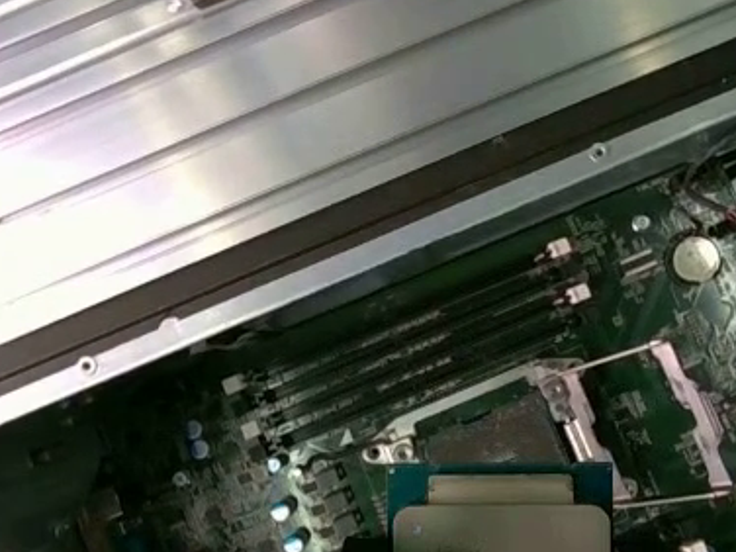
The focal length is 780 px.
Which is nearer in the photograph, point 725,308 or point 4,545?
point 4,545

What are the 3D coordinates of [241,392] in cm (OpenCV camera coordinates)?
(-5.3, 4.9, 33.7)

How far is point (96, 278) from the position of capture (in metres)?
0.384

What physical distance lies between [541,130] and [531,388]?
163 mm

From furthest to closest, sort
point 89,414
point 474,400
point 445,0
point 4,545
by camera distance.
point 445,0
point 474,400
point 89,414
point 4,545

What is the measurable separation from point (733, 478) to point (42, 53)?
1.247 feet

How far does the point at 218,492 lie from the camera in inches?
13.58

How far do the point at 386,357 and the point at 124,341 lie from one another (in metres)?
0.156

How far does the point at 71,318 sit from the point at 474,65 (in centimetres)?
23.6

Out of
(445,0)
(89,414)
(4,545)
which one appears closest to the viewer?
(4,545)

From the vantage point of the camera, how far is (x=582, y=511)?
14.4 centimetres

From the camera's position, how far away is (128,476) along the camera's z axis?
35.0 cm

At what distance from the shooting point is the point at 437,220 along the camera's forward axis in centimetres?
19.1

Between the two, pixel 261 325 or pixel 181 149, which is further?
pixel 181 149

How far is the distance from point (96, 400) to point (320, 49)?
0.190 meters

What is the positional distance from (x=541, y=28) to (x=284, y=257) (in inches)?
9.01

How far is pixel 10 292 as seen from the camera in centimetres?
39.1

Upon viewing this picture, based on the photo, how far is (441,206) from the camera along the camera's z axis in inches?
7.58

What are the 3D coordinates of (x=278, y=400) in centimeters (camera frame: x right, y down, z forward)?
(-3.8, 5.3, 34.0)

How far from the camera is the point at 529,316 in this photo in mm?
330

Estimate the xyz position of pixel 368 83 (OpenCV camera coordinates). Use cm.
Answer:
(0.1, -9.3, 37.4)

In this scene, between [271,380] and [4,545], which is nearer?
[4,545]

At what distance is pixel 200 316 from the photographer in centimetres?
19.7
